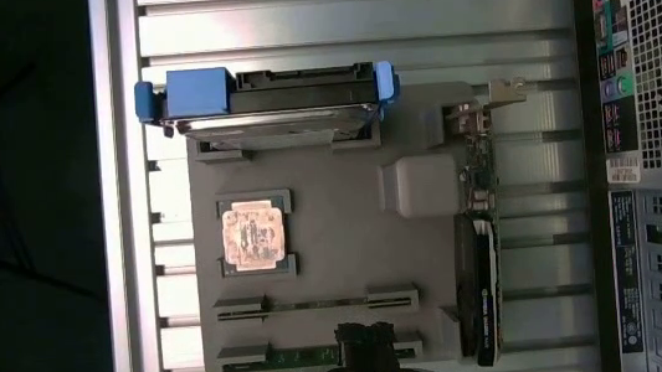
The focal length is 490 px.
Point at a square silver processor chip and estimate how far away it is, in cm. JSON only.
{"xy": [252, 226], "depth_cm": 35.0}
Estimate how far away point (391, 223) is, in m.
0.36
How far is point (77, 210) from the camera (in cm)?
119.3
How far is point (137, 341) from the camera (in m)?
0.37
